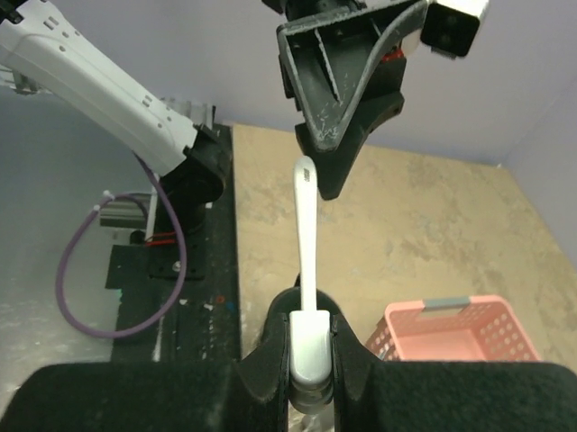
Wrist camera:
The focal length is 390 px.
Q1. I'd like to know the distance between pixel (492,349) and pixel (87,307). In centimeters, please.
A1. 54 cm

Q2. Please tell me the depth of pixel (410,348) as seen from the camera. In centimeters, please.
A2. 54 cm

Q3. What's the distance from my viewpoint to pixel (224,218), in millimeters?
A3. 621 mm

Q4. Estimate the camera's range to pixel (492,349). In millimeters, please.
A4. 546 mm

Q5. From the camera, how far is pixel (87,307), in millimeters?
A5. 465 mm

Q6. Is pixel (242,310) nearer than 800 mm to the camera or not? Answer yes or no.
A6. Yes

